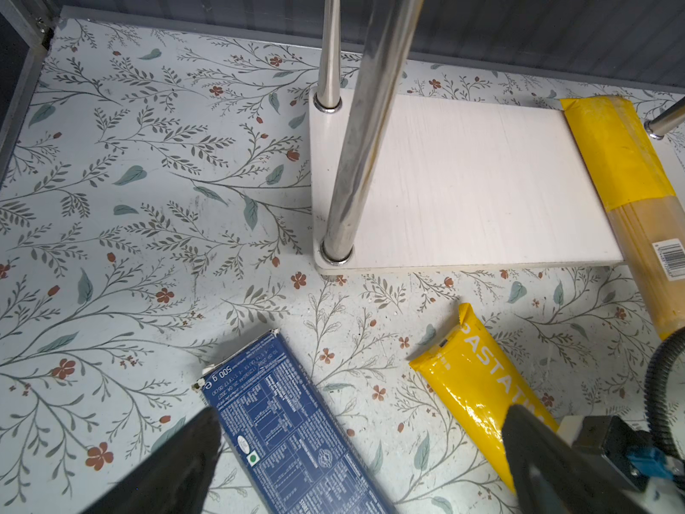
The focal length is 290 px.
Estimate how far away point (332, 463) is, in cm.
23.5
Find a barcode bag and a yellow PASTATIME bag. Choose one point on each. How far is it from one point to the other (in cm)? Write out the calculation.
Barcode bag: pixel (662, 250), depth ≈ 29.8 cm
Yellow PASTATIME bag: pixel (465, 366), depth ≈ 28.5 cm
Offset across the image ≈ 23.4 cm
Depth offset = 29.8 - 28.5 = 1.3 cm
Straight-line distance = sqrt(offset across the image^2 + depth offset^2) = sqrt(23.4^2 + 1.3^2) = 23.4 cm
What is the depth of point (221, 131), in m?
0.351
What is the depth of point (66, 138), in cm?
31.2
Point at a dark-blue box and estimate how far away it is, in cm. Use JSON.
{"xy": [297, 455], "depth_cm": 23.3}
